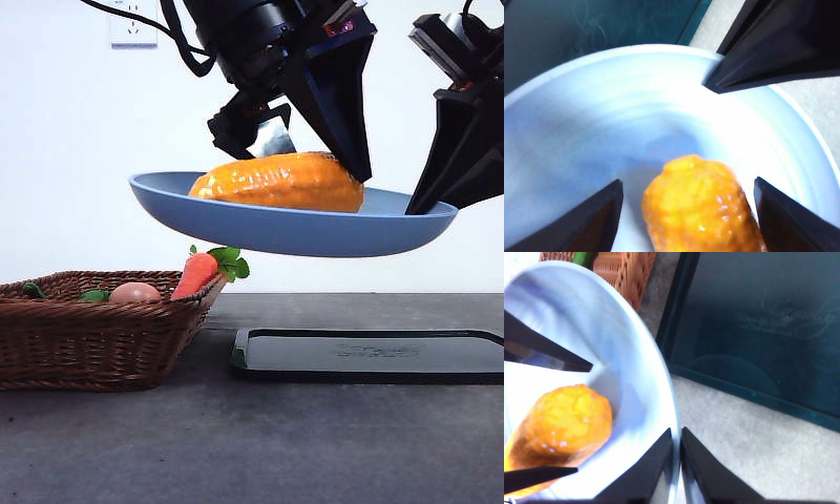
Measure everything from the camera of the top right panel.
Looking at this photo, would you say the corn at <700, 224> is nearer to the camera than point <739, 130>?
yep
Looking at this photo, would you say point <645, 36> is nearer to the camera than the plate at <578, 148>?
nope
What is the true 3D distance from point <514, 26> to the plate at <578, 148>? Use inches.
6.6in
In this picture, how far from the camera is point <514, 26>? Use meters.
0.258m
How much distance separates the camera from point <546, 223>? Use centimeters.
14.9cm
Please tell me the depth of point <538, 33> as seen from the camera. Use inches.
10.3in
